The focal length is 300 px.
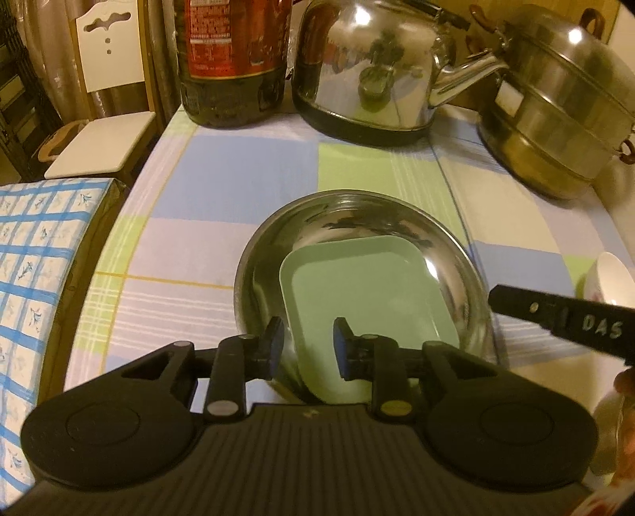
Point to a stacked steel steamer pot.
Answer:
(563, 106)

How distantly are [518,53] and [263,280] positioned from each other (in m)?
0.46

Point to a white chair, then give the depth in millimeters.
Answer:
(106,118), 991 millimeters

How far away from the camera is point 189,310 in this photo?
23.1 centimetres

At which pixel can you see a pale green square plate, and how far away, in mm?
(365, 289), 258 mm

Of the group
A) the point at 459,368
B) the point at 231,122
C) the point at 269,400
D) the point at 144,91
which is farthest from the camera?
the point at 144,91

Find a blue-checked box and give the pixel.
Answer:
(40, 270)

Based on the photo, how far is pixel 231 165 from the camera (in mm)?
337

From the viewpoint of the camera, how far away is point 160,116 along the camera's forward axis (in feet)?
3.52

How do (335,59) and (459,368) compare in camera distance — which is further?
(335,59)

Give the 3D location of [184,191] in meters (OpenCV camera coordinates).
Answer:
(-0.141, -0.067, 0.306)

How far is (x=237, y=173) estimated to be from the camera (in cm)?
33.0

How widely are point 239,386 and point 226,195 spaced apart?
26.7cm

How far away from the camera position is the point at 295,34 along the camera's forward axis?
1.096 feet

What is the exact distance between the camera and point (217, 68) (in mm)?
299

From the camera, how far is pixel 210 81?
12.35 inches

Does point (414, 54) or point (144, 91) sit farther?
point (144, 91)

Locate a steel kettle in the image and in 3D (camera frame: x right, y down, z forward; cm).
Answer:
[373, 71], at (7.8, -22.3, 31.3)

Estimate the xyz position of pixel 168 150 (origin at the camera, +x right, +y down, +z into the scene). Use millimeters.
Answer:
(-189, -135, 346)

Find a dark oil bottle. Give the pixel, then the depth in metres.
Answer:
[234, 59], 0.294 metres

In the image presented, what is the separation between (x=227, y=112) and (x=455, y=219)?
1.063 feet

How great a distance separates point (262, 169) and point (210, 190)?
0.07 meters

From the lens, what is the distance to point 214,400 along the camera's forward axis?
0.06 m
